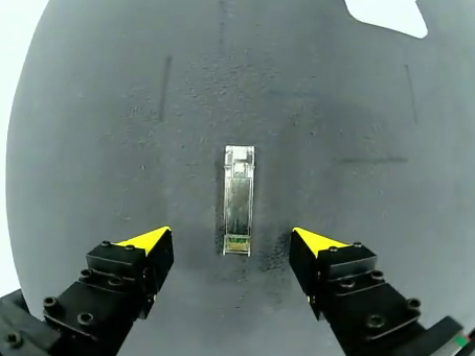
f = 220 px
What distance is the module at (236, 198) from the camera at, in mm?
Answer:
approx. 110 mm
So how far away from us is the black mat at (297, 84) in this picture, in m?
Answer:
approx. 0.118 m
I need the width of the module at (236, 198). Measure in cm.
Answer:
approx. 1.6 cm
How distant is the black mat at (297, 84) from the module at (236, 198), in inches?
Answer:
approx. 2.8 in
